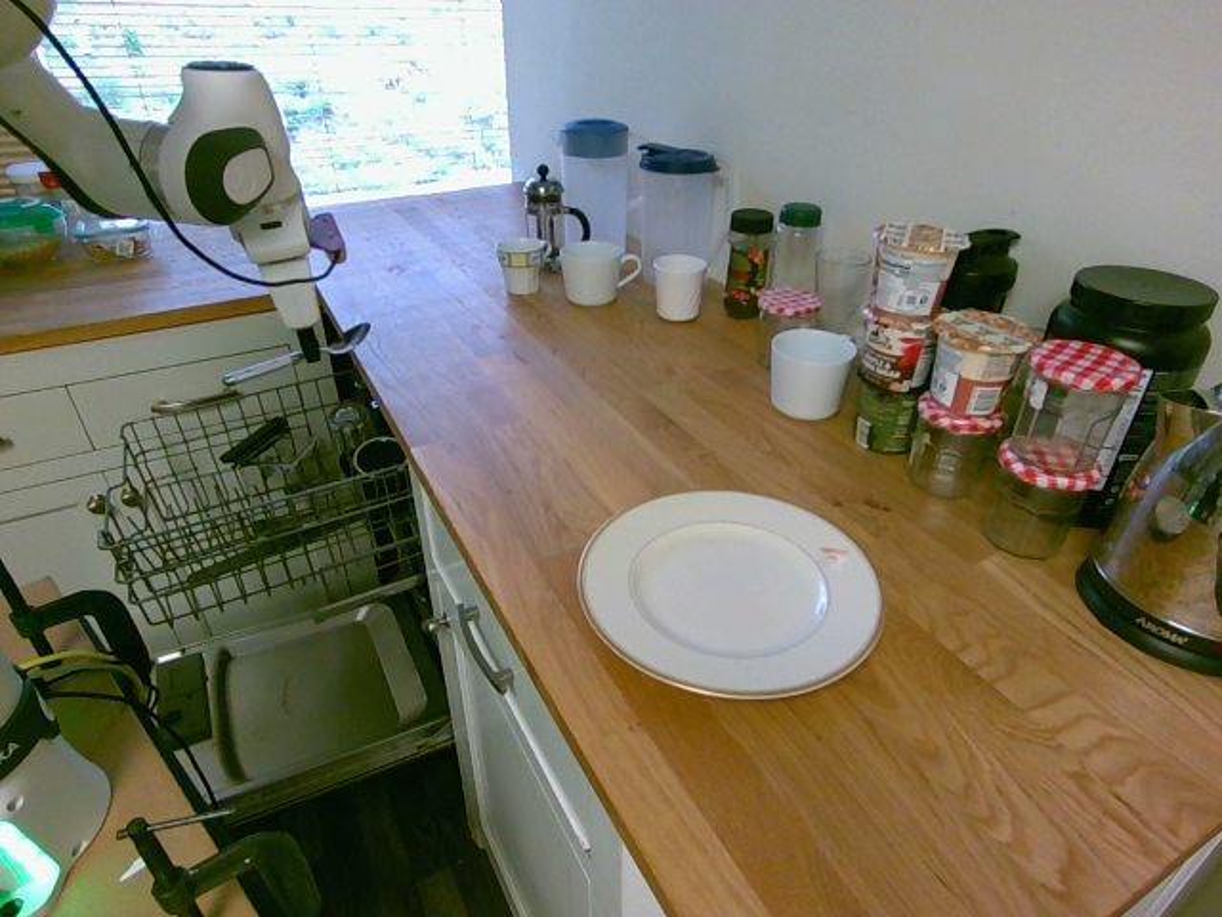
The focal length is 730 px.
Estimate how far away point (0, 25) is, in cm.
48.5
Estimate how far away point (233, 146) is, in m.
0.688
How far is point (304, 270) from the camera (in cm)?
79.3
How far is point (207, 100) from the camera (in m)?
0.691
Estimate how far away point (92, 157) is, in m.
0.677
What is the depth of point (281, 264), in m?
0.787
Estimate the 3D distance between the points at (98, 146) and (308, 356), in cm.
32.2
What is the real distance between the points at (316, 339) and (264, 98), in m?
0.287
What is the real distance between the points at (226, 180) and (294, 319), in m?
0.165
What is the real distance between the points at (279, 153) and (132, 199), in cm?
14.9
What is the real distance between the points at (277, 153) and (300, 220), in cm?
6.9
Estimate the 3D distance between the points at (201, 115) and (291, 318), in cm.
21.0
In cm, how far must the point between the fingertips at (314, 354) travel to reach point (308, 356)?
1.2
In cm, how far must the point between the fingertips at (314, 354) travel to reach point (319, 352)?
1.4
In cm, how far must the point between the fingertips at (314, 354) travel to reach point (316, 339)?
3.3
